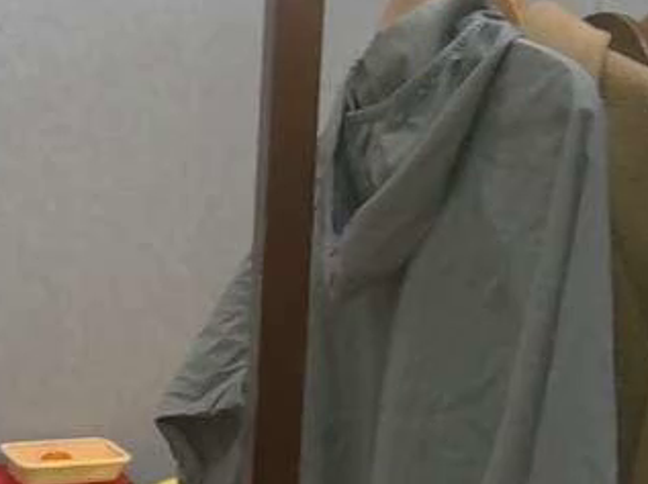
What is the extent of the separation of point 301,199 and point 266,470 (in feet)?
0.557

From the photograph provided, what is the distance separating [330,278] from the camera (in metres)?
0.571

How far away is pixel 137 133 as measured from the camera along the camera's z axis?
214.6 cm

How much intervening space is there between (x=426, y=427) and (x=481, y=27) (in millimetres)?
240

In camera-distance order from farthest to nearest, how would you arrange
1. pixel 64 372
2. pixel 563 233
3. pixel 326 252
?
pixel 64 372 > pixel 326 252 > pixel 563 233

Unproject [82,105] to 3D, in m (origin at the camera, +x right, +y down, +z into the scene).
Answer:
(-0.617, -0.350, 2.054)

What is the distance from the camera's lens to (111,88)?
210.1 centimetres

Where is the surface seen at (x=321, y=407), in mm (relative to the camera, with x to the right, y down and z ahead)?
(-1, 114, 550)

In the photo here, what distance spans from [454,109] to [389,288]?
0.125m

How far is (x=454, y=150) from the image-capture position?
1.645 ft

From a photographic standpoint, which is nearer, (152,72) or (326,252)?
(326,252)

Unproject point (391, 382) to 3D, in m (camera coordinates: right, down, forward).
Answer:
(0.044, 0.095, 0.540)

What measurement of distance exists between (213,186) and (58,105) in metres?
0.489

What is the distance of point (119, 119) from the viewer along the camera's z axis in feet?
6.934

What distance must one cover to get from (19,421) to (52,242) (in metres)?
0.472

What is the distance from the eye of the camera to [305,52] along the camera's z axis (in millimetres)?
520

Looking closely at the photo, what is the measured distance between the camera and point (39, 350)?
1984 mm

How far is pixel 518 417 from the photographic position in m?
0.440

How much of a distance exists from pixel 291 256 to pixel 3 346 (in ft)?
5.425

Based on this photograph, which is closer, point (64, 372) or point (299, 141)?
point (299, 141)

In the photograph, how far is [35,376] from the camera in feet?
6.480

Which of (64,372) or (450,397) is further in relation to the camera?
(64,372)

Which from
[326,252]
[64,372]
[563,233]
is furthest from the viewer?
[64,372]
